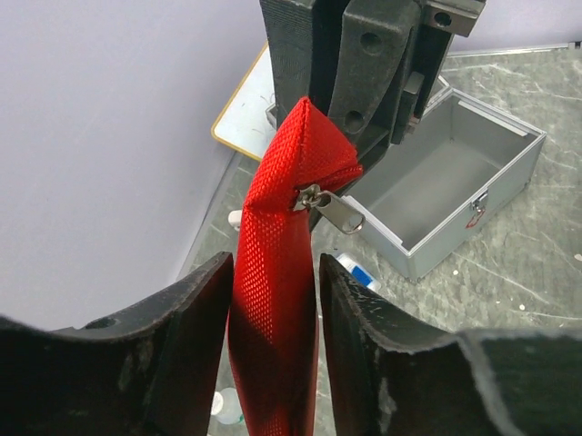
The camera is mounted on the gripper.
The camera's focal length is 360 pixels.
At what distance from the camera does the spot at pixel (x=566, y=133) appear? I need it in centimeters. 58.0 cm.
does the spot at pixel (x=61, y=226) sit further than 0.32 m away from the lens Yes.
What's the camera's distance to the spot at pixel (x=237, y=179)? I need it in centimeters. 79.5 cm.
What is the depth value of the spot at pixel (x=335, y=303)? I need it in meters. 0.109 m.
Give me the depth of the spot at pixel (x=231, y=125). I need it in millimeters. 691 mm.
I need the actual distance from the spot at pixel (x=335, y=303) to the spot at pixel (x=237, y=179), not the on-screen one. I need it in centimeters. 70.7 cm.
